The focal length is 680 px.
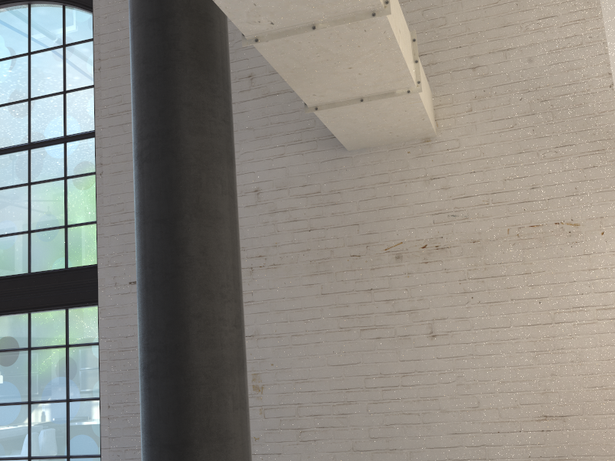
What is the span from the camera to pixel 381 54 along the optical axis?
3.14 meters

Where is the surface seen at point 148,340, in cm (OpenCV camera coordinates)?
(-76, 52, 321)

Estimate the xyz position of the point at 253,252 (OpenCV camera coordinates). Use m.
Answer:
(-0.37, 0.15, 4.64)

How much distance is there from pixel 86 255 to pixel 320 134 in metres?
2.19

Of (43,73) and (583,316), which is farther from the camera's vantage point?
(43,73)

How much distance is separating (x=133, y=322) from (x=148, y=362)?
1711 millimetres

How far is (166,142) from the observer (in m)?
3.33

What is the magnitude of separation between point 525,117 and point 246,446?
2600 millimetres

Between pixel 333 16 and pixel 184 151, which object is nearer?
pixel 333 16

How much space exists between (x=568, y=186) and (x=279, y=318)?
78.7 inches

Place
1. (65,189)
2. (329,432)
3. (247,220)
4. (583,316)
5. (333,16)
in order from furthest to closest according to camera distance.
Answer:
(65,189), (247,220), (329,432), (583,316), (333,16)

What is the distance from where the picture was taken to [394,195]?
4.41m

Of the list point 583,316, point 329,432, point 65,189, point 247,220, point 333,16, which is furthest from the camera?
point 65,189

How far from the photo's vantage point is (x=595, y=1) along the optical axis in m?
4.22

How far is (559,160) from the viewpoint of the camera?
163 inches

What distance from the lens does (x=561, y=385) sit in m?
3.93

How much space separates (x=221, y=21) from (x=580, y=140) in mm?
2240

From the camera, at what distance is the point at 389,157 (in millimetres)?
4462

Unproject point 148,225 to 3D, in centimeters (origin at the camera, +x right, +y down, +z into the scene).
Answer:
(-77, -2, 330)

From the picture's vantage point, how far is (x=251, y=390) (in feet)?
14.7

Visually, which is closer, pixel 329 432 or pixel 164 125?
pixel 164 125

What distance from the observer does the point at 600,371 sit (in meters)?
3.88

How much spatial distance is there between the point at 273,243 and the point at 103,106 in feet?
5.89
